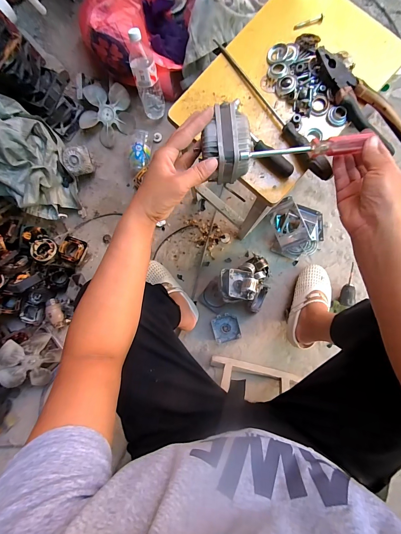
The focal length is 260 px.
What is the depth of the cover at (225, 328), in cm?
84.4
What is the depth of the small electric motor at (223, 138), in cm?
36.1
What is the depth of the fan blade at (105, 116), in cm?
87.1
